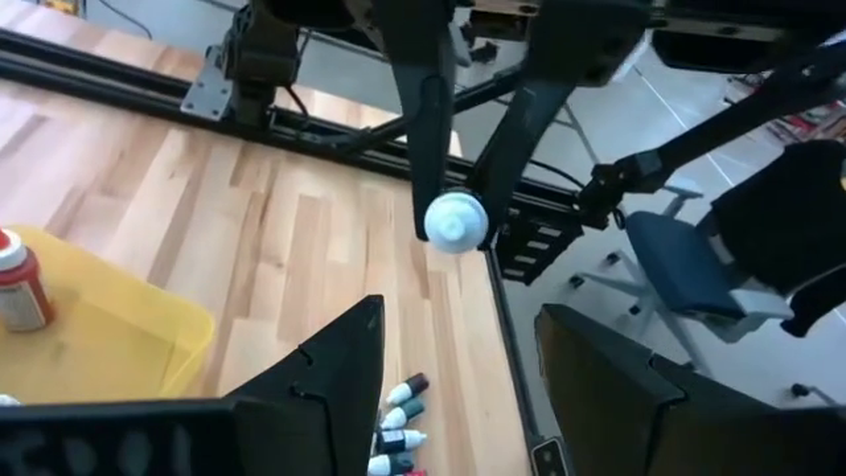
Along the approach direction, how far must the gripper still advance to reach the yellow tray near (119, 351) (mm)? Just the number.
218
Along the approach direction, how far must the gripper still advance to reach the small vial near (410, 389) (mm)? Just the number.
262
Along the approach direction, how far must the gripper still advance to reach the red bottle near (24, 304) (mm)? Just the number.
194
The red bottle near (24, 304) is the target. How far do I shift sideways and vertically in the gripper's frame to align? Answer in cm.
left 32.2; down 10.2
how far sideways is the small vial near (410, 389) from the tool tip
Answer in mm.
left 28
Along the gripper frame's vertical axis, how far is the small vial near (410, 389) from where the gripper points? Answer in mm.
down 234
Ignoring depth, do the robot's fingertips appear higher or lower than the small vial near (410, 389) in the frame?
higher
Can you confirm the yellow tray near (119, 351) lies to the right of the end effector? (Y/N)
N
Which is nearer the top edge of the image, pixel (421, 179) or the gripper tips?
pixel (421, 179)
